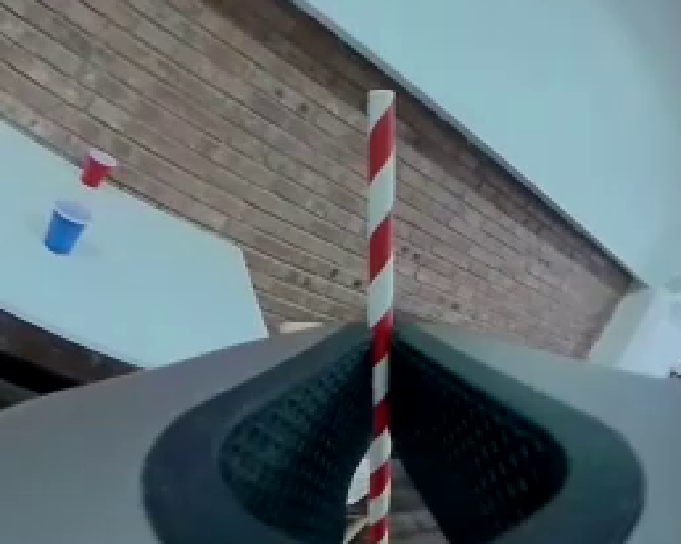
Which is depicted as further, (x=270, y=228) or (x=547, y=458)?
(x=270, y=228)

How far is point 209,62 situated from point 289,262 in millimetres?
706

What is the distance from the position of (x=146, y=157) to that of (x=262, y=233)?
43.4cm

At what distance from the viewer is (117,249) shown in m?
0.828

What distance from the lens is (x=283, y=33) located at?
3.345 ft

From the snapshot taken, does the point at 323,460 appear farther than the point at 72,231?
No

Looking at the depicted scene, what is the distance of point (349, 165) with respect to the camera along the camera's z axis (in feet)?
4.298

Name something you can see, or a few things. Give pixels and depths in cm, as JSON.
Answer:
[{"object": "red-and-white striped straw", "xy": [381, 225], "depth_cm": 10.6}]

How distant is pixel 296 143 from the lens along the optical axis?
1.207m

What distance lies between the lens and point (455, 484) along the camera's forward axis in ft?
0.320

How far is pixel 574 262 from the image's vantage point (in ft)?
6.996

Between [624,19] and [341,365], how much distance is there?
2116 millimetres

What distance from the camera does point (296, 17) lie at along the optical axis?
100.7 cm

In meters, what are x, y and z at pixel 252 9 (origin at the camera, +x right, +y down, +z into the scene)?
(-0.274, -0.725, 0.954)

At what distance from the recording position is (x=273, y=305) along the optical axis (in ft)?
4.762

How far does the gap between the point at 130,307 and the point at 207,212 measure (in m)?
0.563

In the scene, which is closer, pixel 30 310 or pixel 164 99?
pixel 30 310

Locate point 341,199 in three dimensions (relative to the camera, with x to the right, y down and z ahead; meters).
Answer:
(0.003, -0.245, 1.361)
